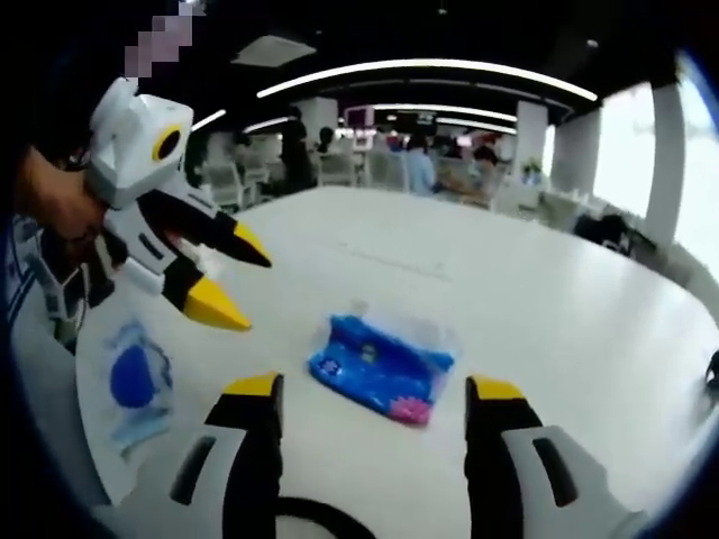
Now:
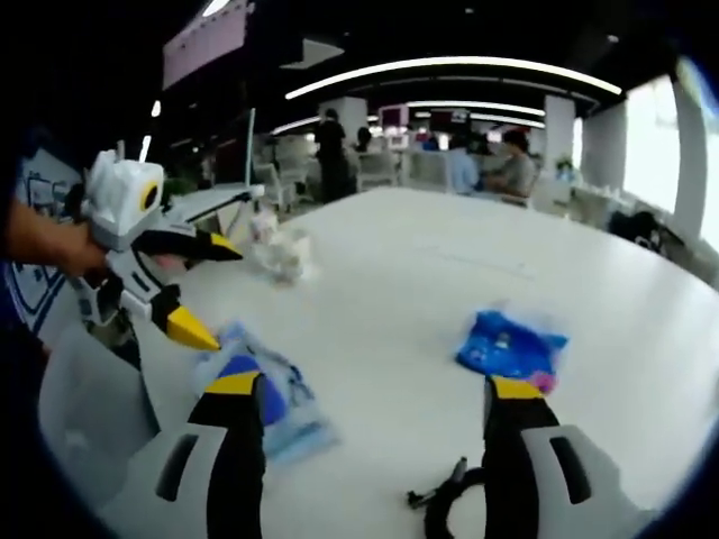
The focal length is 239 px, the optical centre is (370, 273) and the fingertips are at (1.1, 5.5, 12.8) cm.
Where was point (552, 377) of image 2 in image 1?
[428, 408]
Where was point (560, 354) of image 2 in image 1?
[442, 377]
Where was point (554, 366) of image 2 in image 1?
[433, 392]
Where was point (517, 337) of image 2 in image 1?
[385, 351]
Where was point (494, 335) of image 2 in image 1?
[357, 346]
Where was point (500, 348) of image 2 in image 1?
[365, 362]
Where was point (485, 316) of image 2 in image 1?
[342, 322]
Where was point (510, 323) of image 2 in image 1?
[375, 334]
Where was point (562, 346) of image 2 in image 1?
[446, 367]
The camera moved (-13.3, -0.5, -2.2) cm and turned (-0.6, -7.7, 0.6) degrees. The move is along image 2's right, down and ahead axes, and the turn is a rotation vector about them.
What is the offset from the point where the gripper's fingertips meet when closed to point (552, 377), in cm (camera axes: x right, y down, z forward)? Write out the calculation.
In image 1: (428, 408)
Lens distortion: too large to triangulate
Estimated depth ≈ 19.4 cm
Right of the camera ≈ 20.7 cm
Down from the camera ≈ 11.9 cm
Offset = (right, down, depth) - fingertips = (20.7, 11.9, 19.4) - (1.1, 5.5, 12.8) = (19.6, 6.4, 6.6) cm
Would closing now pinch that exact spot? no
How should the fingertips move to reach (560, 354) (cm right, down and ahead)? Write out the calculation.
In image 1: (442, 377)
Lens distortion: too large to triangulate
Estimated depth ≈ 20.4 cm
Right of the camera ≈ 22.4 cm
Down from the camera ≈ 9.6 cm
Offset = (right, down, depth) - fingertips = (22.4, 9.6, 20.4) - (1.1, 5.5, 12.8) = (21.3, 4.1, 7.6) cm
Would closing now pinch that exact spot? no
